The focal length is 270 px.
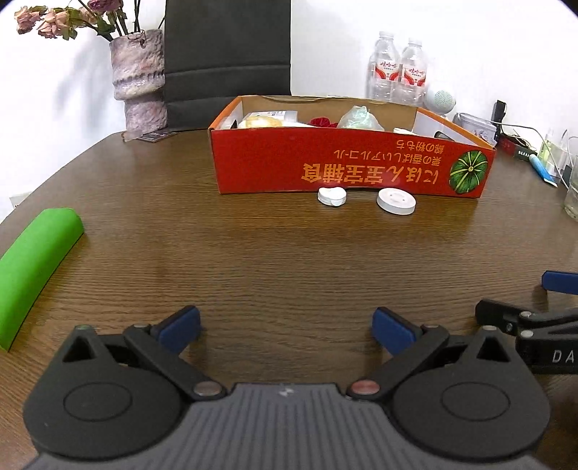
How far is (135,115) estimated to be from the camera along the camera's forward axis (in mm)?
473

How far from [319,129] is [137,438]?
247 mm

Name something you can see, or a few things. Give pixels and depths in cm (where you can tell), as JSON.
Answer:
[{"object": "green cylinder", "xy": [33, 268]}, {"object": "dark chair", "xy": [228, 54], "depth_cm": 40.8}, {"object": "red cardboard box", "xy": [354, 165], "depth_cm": 25.6}, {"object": "round white disc", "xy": [396, 201], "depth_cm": 25.1}]

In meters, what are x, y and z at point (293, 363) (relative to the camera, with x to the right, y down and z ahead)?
(0.003, 0.064, 0.135)

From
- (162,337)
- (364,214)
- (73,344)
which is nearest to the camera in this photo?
(73,344)

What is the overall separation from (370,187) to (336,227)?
3.08 inches

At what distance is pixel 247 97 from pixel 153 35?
0.279 m

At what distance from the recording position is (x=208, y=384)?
0.062 m

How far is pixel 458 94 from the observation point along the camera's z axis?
0.521m

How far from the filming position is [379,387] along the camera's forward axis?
6.0 centimetres

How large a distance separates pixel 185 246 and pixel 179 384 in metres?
0.163

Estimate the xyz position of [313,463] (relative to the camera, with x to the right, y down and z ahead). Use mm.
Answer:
(4, 40, 37)

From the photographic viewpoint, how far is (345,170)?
26.0 cm

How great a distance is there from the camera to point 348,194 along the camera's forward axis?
277mm

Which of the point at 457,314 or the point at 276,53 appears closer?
the point at 457,314

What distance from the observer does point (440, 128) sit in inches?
14.10

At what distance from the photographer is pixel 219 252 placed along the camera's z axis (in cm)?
20.5

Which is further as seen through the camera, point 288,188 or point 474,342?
point 288,188
